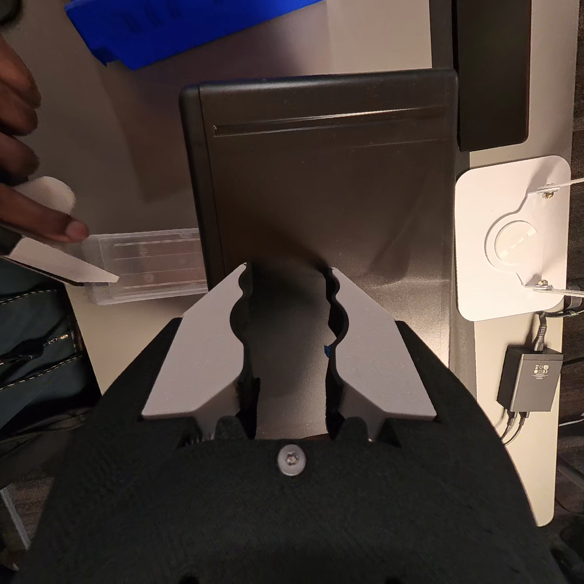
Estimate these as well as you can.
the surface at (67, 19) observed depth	305 mm
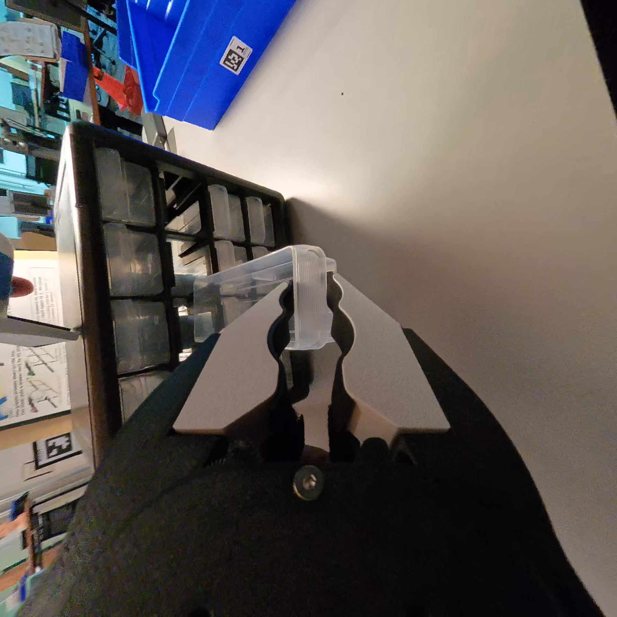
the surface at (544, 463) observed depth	185 mm
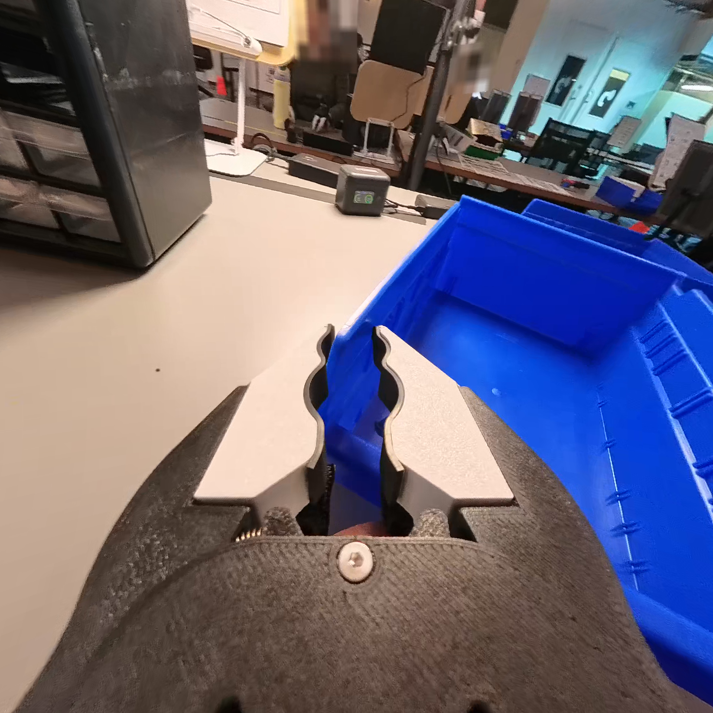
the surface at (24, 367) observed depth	191 mm
